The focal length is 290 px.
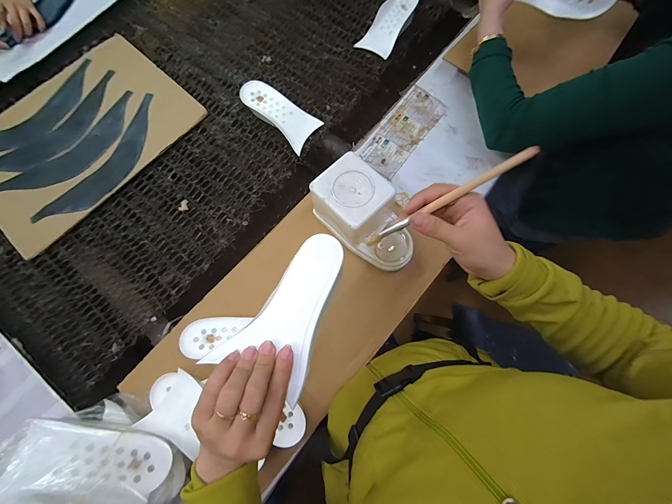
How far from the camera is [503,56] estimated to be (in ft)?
1.623

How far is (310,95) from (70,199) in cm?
56.9

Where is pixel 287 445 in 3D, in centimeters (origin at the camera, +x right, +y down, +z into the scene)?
(-7.0, 27.9, 41.5)

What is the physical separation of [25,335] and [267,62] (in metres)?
0.770

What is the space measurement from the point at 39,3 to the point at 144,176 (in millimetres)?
543

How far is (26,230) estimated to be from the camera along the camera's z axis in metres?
0.584

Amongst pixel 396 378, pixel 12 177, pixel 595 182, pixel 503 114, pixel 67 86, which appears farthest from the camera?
pixel 67 86

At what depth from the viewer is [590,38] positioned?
0.610 meters

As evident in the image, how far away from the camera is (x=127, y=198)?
62.4 centimetres

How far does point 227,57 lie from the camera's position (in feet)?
2.293

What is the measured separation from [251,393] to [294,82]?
686 mm

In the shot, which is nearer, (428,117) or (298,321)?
(298,321)

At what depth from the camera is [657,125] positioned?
41.9cm

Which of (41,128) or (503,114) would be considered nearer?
(503,114)

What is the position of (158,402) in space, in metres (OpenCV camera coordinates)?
(-0.266, 0.226, 0.430)

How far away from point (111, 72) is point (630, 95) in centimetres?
100.9

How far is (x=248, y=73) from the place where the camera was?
68.4 centimetres

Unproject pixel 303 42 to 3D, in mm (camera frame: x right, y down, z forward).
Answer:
(-82, -522, 717)

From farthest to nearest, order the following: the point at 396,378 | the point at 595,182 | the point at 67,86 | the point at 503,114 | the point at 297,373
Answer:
the point at 67,86 → the point at 595,182 → the point at 503,114 → the point at 396,378 → the point at 297,373

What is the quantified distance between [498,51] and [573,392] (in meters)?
0.548

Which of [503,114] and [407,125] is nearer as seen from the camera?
[503,114]

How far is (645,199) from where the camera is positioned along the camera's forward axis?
0.514 m

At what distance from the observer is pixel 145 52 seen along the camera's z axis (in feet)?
2.312
